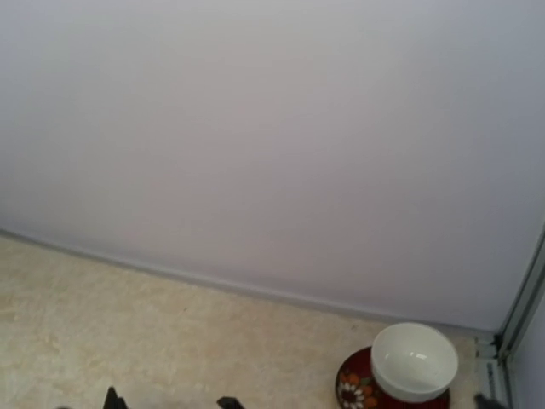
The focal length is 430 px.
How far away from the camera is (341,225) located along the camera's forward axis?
26.11 inches

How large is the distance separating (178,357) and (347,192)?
356mm

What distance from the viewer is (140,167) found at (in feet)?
2.356

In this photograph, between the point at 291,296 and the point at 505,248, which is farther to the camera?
the point at 291,296

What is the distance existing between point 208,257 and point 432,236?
0.387 meters

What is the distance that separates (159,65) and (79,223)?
15.46 inches

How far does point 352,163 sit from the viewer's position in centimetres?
60.8

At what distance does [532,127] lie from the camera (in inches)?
20.03

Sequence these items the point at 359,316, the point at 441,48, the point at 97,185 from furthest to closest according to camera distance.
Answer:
the point at 97,185 > the point at 359,316 > the point at 441,48

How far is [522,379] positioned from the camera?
601 mm

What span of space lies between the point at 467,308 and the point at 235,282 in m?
0.408

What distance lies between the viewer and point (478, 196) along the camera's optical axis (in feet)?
1.891

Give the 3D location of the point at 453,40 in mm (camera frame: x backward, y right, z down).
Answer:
(-489, 227, -201)

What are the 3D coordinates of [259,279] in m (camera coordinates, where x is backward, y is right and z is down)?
(-0.767, -0.016, 0.132)

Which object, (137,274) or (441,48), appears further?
(137,274)

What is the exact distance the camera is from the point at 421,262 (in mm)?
655

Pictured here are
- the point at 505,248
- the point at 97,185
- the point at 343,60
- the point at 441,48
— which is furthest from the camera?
the point at 97,185

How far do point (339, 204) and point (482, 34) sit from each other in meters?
0.308

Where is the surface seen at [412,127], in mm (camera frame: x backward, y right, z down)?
(-558, 192, -103)

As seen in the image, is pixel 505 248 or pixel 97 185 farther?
pixel 97 185

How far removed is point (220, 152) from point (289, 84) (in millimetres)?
155

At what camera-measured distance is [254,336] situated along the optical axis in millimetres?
671

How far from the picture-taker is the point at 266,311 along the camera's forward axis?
719 mm
